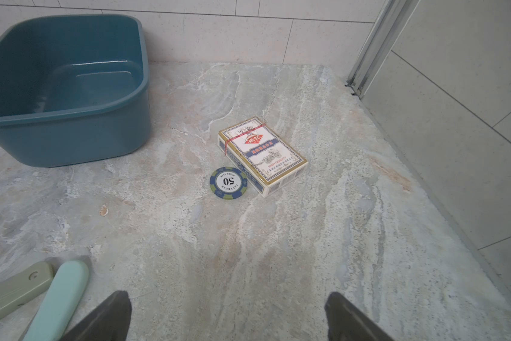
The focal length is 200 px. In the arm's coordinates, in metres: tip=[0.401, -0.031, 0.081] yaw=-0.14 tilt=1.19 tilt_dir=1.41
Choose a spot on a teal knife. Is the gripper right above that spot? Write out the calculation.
Teal knife: pixel (54, 305)
Where the gripper would land: (222, 324)
Error right in the picture ≈ -0.119 m
Error up in the picture ≈ 0.008 m
Picture right, in the arm's axes = (cos(yaw), sin(yaw)) = (cos(-0.14), sin(-0.14)) = (0.990, -0.140)
Picture up, in the arm's axes = (-sin(yaw), cos(yaw)) = (0.140, 0.990)
Move = error right * picture right + error up * picture up = -0.119 * (0.990, -0.140) + 0.008 * (0.140, 0.990) = (-0.117, 0.025) m
New position = tip + move = (0.401, -0.031) + (-0.117, 0.025) = (0.284, -0.006) m
Length of the move = sqrt((-0.117)^2 + 0.025^2) = 0.120 m
Lined up (within 0.02 m)? 0.120 >= 0.02, so no
